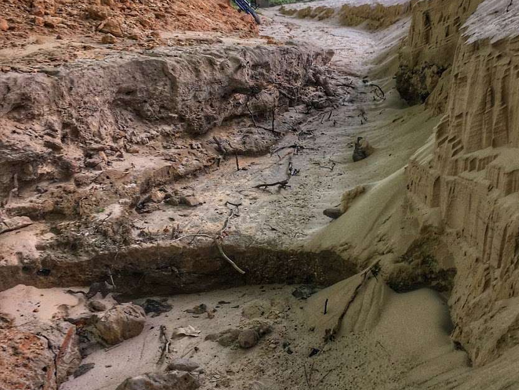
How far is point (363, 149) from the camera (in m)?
6.96
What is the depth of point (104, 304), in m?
4.99
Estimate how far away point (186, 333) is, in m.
4.68
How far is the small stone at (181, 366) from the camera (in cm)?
419.9
